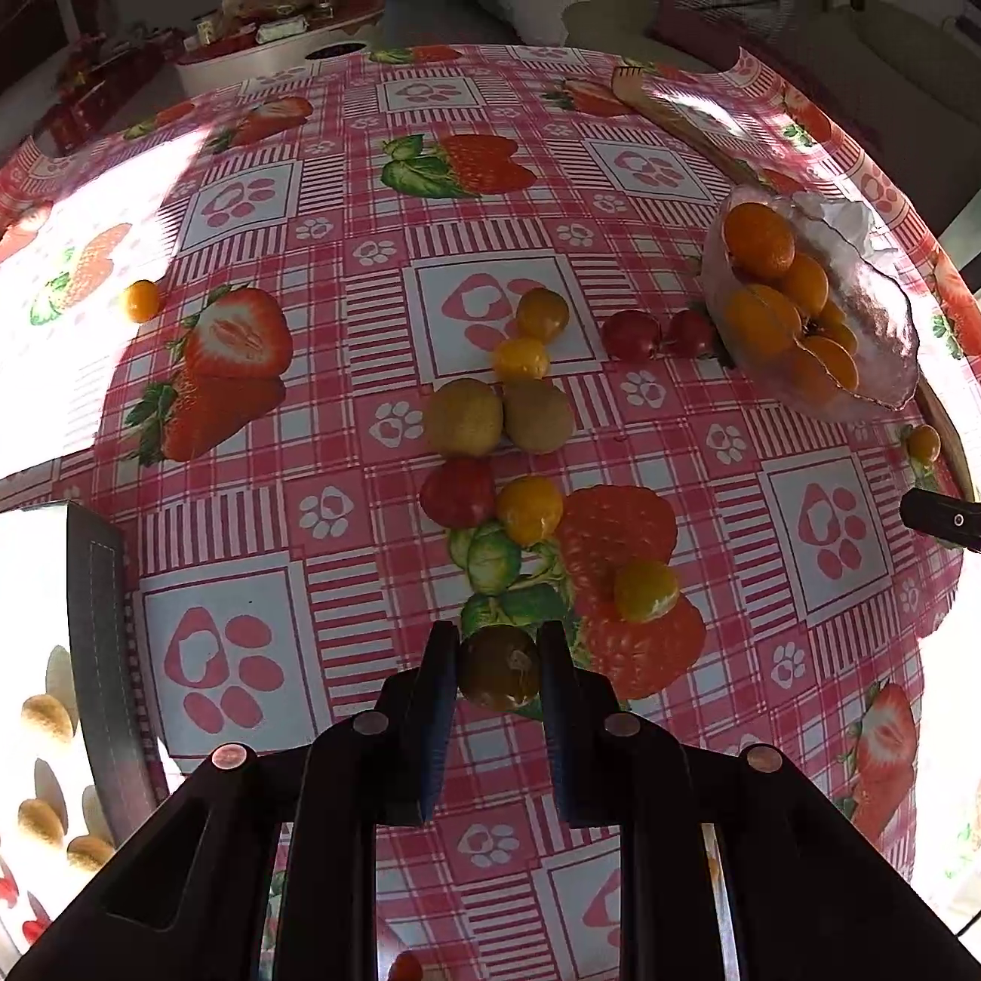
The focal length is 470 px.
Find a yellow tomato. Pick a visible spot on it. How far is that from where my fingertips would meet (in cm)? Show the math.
Where the fingertips would meet: at (497, 636), depth: about 13.1 cm
Yellow tomato: at (647, 591), depth: about 13.9 cm
Forward = object depth - fingertip depth = 13.9 - 13.1 = 0.8 cm
Right of the fingertips: about 4.7 cm
Down from the fingertips: about -1.1 cm
Straight-line distance = sqrt(forward^2 + right^2 + down^2) = sqrt(0.8^2 + 4.7^2 + (-1.1)^2) = 4.9 cm
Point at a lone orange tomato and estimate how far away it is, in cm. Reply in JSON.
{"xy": [141, 299], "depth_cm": 15.4}
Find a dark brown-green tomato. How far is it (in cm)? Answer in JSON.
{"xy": [499, 668], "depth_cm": 11.2}
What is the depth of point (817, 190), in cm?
25.8
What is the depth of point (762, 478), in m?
0.174
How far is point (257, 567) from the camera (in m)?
0.145
